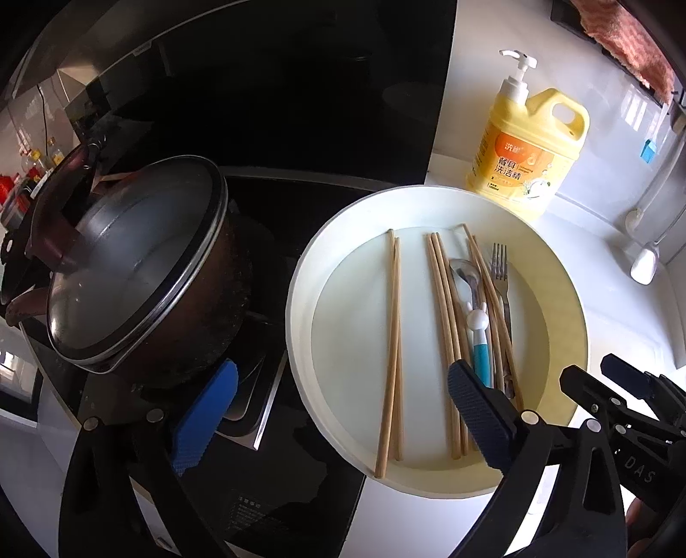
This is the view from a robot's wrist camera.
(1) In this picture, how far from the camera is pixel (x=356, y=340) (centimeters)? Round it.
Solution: Roughly 23 cm
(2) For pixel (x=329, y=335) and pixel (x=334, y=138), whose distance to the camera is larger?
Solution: Pixel (x=334, y=138)
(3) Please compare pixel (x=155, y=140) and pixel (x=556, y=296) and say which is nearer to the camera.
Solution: Pixel (x=556, y=296)
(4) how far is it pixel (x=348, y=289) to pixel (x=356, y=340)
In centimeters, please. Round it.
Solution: Roughly 5 cm
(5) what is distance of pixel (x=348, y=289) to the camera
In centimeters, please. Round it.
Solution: Roughly 26 cm
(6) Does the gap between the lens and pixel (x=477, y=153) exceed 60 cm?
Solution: No
